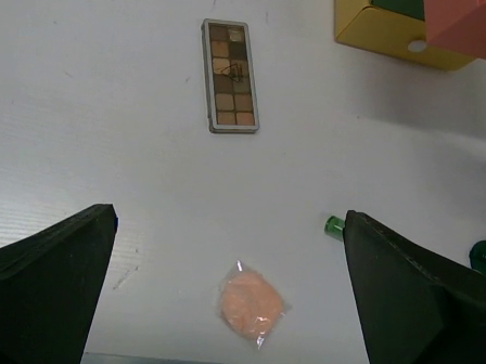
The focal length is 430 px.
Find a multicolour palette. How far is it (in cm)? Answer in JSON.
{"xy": [233, 112], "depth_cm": 44.8}
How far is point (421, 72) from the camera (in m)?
0.555
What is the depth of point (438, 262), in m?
0.095
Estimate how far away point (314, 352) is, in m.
0.413
